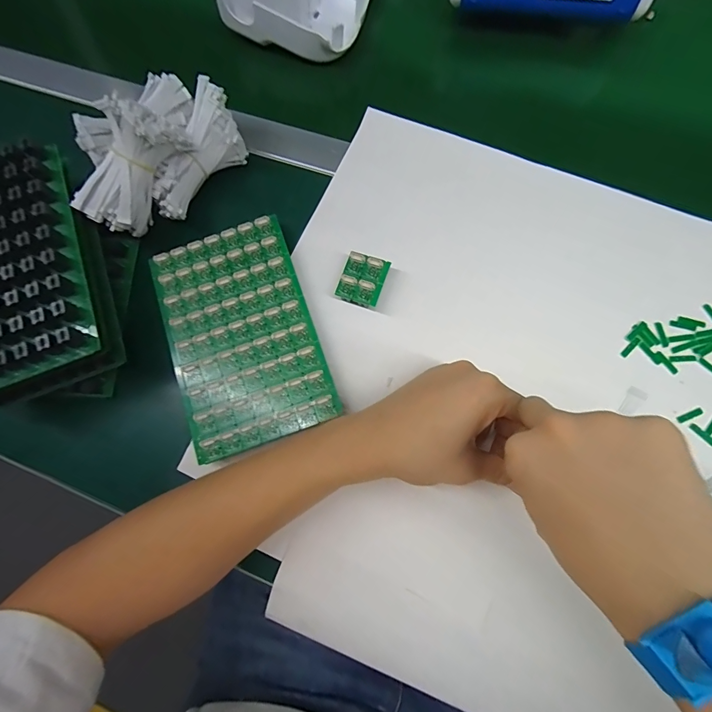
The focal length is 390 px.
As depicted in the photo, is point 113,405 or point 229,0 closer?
point 113,405

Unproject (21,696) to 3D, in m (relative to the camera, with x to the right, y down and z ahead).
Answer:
(-0.186, 0.189, 0.219)

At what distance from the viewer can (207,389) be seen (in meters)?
0.324

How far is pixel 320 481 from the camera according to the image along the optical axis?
0.834ft

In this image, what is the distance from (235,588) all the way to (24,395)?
0.948ft

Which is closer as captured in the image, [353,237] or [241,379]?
[241,379]

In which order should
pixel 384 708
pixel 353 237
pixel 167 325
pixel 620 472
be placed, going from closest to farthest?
pixel 620 472 < pixel 167 325 < pixel 353 237 < pixel 384 708

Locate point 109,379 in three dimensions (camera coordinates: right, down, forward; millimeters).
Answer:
(-213, 20, 340)

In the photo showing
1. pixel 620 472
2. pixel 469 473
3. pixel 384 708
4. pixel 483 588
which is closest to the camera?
pixel 620 472

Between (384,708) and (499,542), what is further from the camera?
(384,708)

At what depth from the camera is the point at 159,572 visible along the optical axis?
0.262 meters

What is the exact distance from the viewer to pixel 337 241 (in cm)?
37.1

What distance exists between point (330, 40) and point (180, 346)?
333mm

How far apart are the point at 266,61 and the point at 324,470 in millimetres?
454

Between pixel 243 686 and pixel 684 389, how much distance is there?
0.499m

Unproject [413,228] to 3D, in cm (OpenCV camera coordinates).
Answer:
(5.6, -12.5, 38.6)

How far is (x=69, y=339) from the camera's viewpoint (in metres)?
0.278

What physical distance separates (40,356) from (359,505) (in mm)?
257

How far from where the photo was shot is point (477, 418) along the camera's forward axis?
0.252m

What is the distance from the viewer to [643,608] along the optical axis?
0.540 feet

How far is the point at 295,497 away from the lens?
25.6cm

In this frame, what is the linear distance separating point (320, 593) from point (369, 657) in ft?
0.197

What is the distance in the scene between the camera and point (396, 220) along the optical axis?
38.4 centimetres
